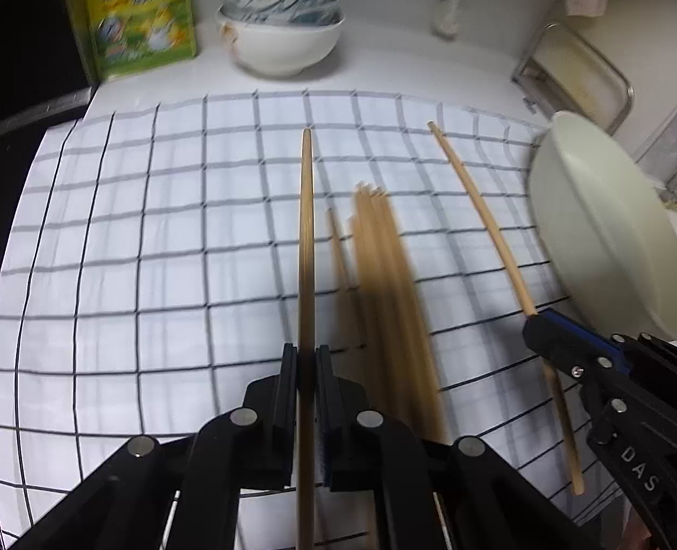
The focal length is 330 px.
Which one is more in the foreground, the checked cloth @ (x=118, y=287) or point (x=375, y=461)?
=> point (x=375, y=461)
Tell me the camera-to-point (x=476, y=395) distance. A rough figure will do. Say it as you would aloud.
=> twenty centimetres
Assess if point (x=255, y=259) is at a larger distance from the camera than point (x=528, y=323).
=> yes
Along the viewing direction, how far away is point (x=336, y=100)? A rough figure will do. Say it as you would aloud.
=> twenty-eight centimetres
